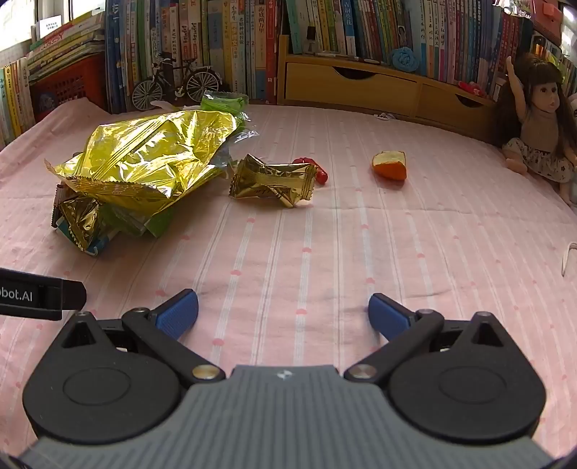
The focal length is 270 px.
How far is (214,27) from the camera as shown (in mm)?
381

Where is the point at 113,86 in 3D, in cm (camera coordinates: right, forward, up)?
(-35.1, 40.4, 29.2)

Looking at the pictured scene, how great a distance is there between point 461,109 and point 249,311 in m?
0.524

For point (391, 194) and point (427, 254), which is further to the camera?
point (391, 194)

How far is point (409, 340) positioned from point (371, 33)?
540 mm

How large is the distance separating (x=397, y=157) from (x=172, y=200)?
241mm

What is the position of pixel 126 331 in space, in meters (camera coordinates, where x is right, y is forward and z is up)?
(-0.053, 0.074, -0.033)

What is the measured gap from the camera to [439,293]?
0.526 ft

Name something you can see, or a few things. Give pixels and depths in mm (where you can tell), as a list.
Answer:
- doll [537, 119]
- red scrap [322, 178]
- orange peel [391, 166]: 243 mm
- small gold wrapper [270, 180]: 204 mm

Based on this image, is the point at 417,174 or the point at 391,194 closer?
the point at 391,194

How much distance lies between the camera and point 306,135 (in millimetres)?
329

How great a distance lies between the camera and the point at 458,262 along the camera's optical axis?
0.594 ft

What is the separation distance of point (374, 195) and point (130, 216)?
0.666 ft

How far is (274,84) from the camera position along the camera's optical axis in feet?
1.399

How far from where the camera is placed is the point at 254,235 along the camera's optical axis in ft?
0.633

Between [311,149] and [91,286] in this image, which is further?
[311,149]

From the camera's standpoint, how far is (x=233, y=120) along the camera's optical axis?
0.210 metres

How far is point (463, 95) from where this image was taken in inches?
14.90
